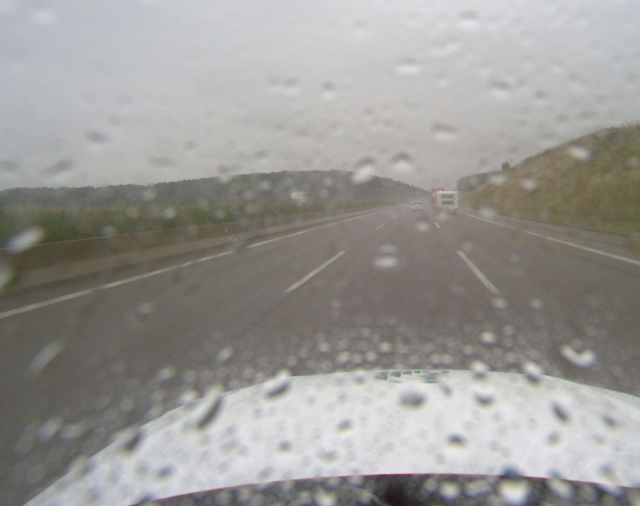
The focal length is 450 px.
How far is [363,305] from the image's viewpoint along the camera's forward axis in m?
6.85

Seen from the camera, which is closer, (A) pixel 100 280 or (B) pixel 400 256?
(A) pixel 100 280

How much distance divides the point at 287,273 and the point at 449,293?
402 centimetres

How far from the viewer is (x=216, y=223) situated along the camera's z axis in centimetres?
1801

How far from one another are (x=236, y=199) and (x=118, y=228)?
28.1ft

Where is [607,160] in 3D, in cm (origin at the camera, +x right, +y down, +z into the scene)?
(2491, -770, 3481)

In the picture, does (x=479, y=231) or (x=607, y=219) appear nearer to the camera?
(x=479, y=231)

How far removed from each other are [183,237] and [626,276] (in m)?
12.5

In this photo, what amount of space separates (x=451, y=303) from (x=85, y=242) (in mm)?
8372

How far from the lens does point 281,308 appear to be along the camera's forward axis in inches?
273

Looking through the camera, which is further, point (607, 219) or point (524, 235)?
point (607, 219)

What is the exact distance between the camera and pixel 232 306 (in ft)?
23.9

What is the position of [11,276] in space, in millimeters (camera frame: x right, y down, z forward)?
(-5350, 332, 9457)

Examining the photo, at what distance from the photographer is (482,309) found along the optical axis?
6.09m

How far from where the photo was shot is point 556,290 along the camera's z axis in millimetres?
7112

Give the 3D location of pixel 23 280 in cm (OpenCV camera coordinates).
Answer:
(-523, 40, 956)

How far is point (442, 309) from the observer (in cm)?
632

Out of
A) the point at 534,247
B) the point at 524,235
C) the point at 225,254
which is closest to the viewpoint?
the point at 534,247

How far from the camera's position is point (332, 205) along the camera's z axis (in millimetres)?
40498

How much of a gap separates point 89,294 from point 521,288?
7562 mm

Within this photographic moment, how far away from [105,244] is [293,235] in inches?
430

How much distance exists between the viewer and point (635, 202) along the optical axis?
73.6ft

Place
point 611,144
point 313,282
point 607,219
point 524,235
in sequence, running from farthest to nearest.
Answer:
point 611,144 → point 607,219 → point 524,235 → point 313,282
